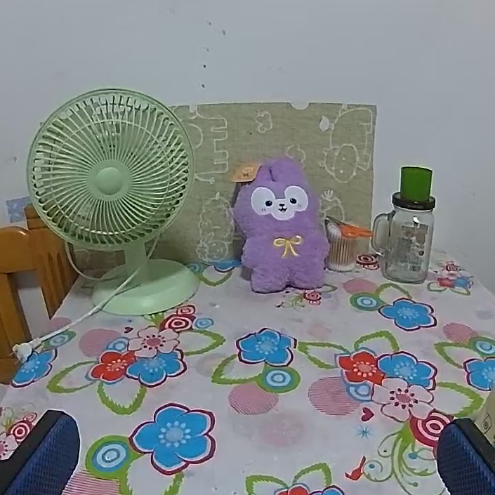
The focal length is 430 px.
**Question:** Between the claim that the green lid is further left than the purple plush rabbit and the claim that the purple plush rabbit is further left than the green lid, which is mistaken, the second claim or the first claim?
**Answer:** the first claim

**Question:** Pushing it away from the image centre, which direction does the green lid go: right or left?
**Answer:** right

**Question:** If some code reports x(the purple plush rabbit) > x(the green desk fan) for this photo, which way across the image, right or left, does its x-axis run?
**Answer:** right

